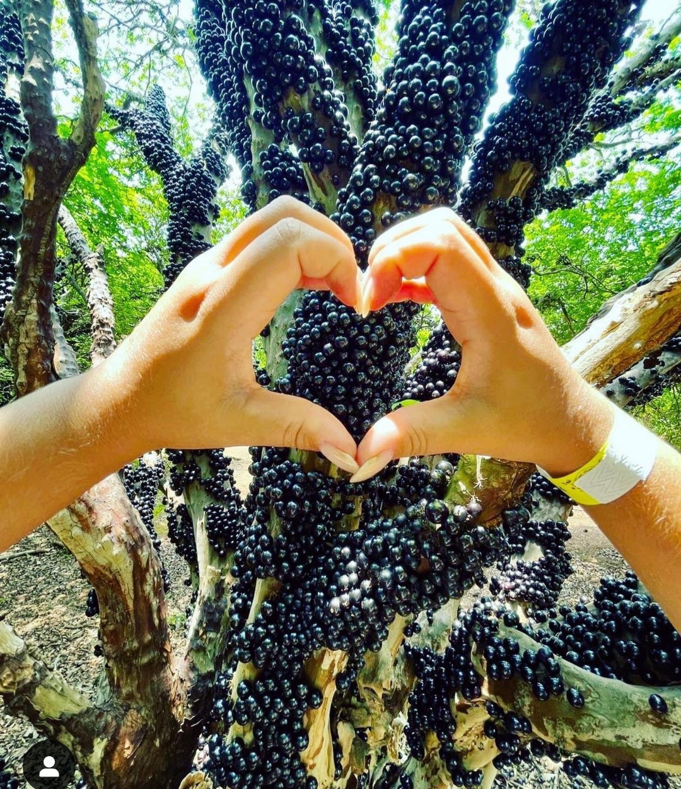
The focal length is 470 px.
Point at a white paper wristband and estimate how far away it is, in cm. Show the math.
Location: (613, 465)
Endpoints: (572, 498), (651, 433)
Span in the image = √((651 − 572)² + (498 − 433)²) = 102 px
Real span ≈ 5.0 cm
Depth = focal length × real span / span in the image = 470 × 5.0 / 102 = 23.0 cm
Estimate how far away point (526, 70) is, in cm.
33.7
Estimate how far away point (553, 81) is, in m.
0.33
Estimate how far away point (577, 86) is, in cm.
32.4
